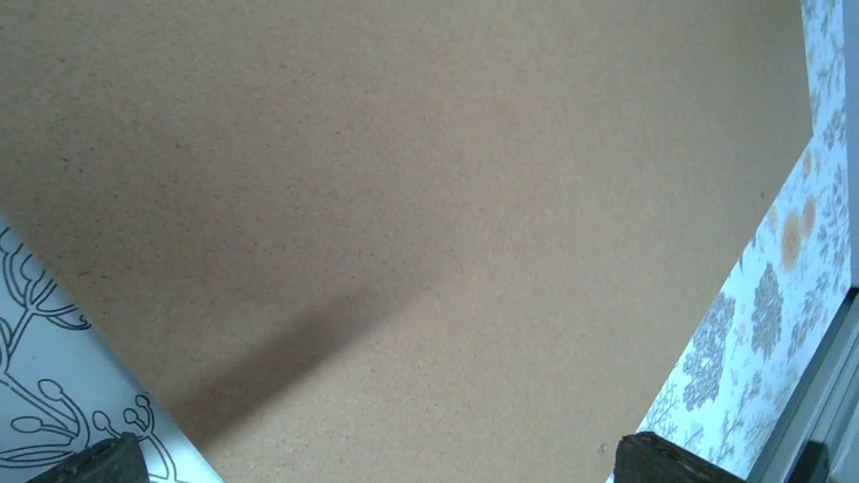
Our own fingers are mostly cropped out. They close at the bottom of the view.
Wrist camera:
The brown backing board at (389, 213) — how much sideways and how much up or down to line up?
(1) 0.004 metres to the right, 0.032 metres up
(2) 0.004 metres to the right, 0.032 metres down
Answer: 1
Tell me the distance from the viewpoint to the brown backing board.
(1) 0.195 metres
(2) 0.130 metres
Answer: 2
